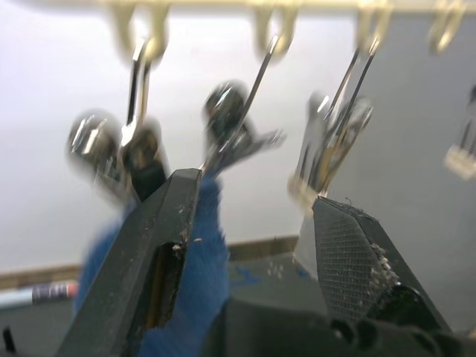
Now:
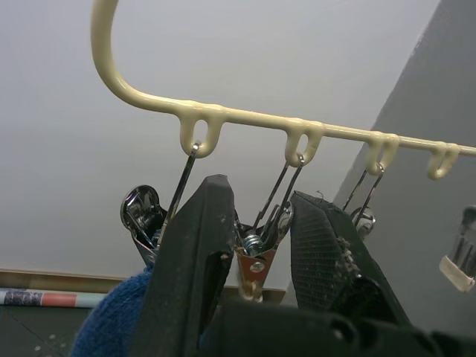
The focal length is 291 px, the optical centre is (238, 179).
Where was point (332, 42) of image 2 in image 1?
out of view
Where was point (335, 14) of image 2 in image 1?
out of view
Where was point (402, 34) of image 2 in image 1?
out of view
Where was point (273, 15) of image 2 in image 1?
out of view
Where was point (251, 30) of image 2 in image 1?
out of view
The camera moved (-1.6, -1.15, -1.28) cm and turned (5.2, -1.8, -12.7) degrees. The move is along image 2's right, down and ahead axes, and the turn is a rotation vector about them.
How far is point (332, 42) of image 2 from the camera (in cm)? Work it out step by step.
In image 1: out of view, so can't triangulate
Estimated depth ≈ 64.8 cm
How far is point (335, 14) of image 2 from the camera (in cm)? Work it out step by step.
In image 1: out of view, so can't triangulate
Estimated depth ≈ 61.7 cm
